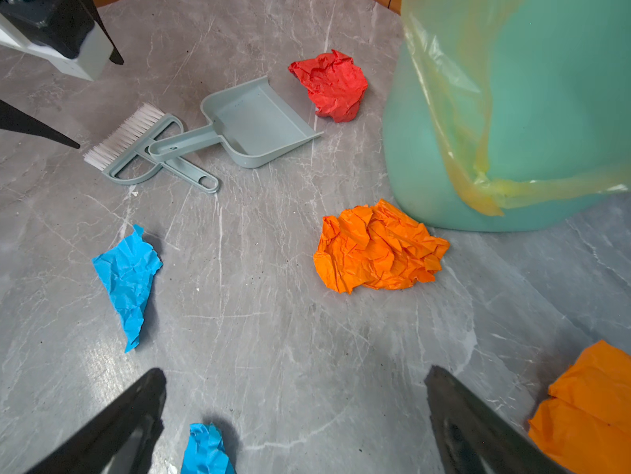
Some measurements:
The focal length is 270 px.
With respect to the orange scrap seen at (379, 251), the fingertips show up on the left side of the frame.
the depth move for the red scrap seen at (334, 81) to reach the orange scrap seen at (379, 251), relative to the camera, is closer
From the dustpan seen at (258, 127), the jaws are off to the right as seen in the photo.
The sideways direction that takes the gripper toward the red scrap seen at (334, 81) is right.
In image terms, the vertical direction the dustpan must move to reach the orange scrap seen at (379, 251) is down.
